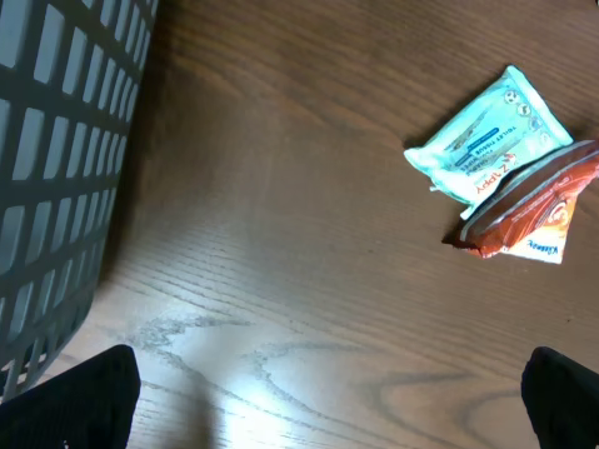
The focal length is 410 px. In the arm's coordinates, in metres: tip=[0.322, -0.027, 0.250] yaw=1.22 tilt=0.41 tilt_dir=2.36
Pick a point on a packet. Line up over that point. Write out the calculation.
Packet: pixel (504, 131)
Spot straight below the gripper: (273, 239)
Error right in the image: about 0.190 m
Error up in the image: about 0.093 m
Image right, in the arm's axes = (cos(yaw), sin(yaw)) = (cos(1.22), sin(1.22)) = (0.344, 0.939)
Image up, in the arm's axes = (-sin(yaw), cos(yaw)) = (-0.939, 0.344)
Move = error right * image right + error up * image up = 0.190 * (0.344, 0.939) + 0.093 * (-0.939, 0.344) = (-0.022, 0.210) m
New position = tip + move = (0.322, -0.027) + (-0.022, 0.210) = (0.300, 0.183) m
Length of the move = sqrt((-0.022)^2 + 0.210^2) = 0.211 m
Lined up before moving (within 0.02 m)? 0.211 >= 0.02, so no
